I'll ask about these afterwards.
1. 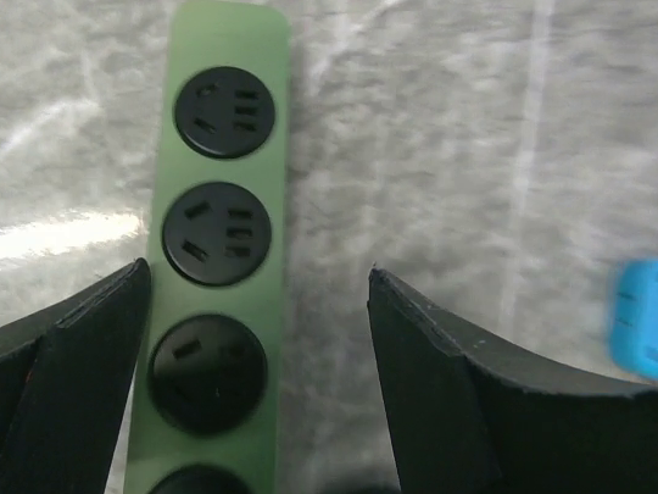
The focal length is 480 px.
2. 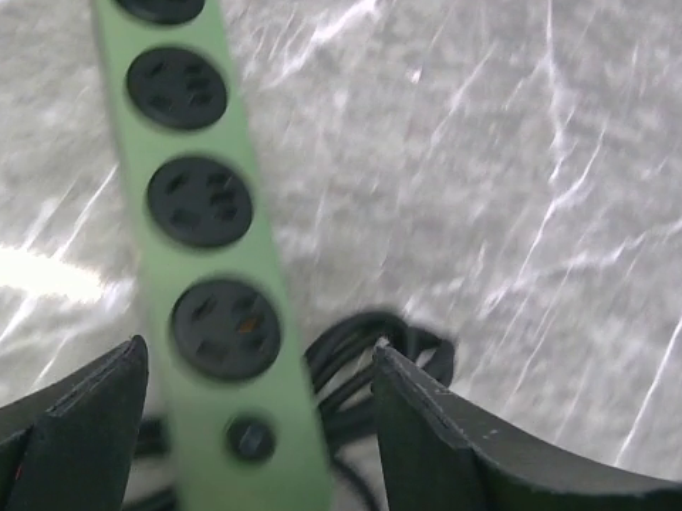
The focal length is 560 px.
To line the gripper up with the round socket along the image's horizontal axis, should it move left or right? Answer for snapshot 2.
Left.
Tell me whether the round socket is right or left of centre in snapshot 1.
Left.
